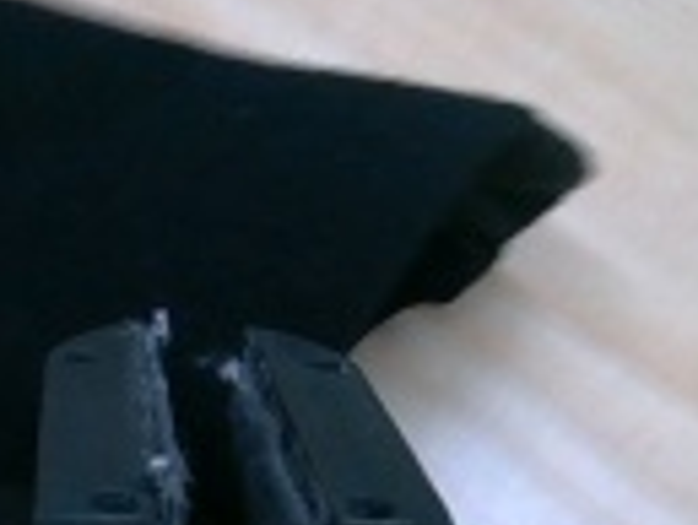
Input: how far between the spot at (451, 354) and the spot at (127, 365)
Answer in cm. Answer in JSON.
Output: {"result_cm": 7.2}
Input: how far between the spot at (630, 262) and the spot at (332, 343)
Answer in cm. Answer in JSON.
Output: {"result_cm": 6.5}
Input: how far between the spot at (321, 511) and the spot at (159, 202)
Answer in cm. Answer in JSON.
Output: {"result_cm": 6.9}
Input: Which has the larger depth value, the spot at (159, 202) or the spot at (451, 354)? Answer in JSON.
Output: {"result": "spot at (451, 354)"}
Input: What depth would a depth sensor at the camera report for the spot at (630, 262)? Answer in cm. Answer in JSON.
Output: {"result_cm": 17.7}
Input: camera to the spot at (159, 386) longer than camera to the spot at (332, 343)? Answer in JSON.
Output: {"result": false}
Input: Range to the spot at (127, 365)? Answer in cm. Answer in JSON.
Output: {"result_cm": 9.9}
Input: What's the camera depth reading for the spot at (321, 511)? Answer in cm. Answer in JSON.
Output: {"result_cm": 8.0}
